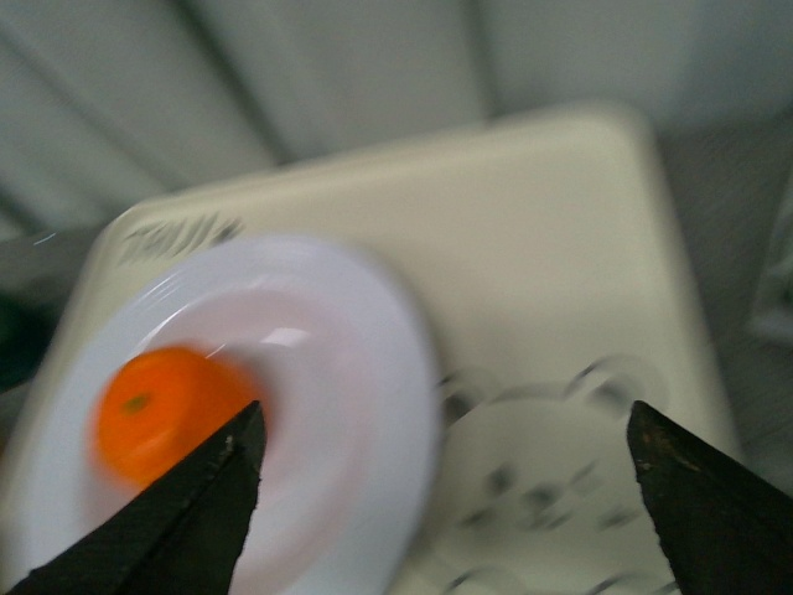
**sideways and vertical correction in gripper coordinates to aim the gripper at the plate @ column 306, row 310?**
left by 2.2 in / down by 2.6 in

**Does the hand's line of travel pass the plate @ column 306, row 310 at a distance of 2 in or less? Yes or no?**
no

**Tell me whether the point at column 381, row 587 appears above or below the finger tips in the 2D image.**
below

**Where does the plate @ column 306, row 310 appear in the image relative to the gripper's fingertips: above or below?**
above

